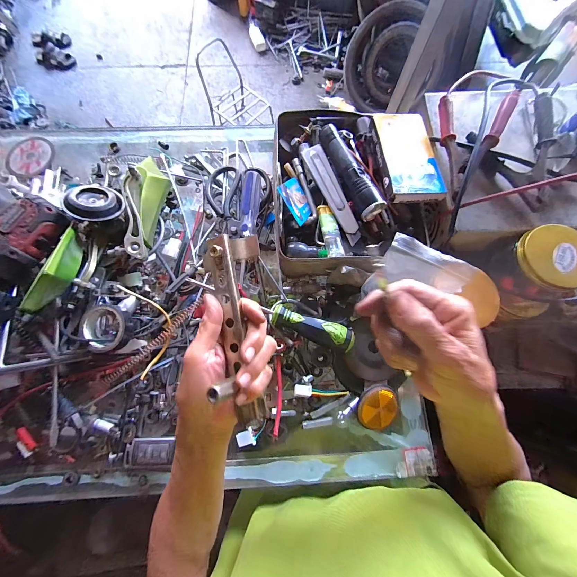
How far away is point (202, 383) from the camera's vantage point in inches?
9.24

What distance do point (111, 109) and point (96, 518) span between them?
2.200 meters

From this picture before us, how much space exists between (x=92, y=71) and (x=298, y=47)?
1436 millimetres

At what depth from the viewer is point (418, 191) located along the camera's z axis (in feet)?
1.122

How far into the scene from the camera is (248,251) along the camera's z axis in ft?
0.901

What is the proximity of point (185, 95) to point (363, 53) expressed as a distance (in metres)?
1.183

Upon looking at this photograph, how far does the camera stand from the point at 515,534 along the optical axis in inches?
9.31

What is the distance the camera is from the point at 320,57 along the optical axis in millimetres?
1928

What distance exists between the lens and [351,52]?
5.443ft

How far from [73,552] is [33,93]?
2.509 meters

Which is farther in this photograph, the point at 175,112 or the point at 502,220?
the point at 175,112

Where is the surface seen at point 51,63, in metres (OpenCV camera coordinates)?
(-1.576, -1.496, 1.769)

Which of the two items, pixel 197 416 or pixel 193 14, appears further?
pixel 193 14

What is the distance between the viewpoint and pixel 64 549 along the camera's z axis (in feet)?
3.276

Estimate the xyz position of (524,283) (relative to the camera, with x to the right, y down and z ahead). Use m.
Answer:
(0.313, -0.007, 0.352)

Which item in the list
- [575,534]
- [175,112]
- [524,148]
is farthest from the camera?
[175,112]

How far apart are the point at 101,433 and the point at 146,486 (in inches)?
3.31

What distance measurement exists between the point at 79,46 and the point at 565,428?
3331 mm

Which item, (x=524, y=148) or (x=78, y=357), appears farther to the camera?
(x=524, y=148)

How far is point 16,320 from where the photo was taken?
1.105 ft

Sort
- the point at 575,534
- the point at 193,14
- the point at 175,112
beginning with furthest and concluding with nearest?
1. the point at 193,14
2. the point at 175,112
3. the point at 575,534

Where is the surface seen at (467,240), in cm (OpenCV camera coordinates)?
(24.4, -6.5, 36.3)

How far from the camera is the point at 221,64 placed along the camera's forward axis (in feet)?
5.899
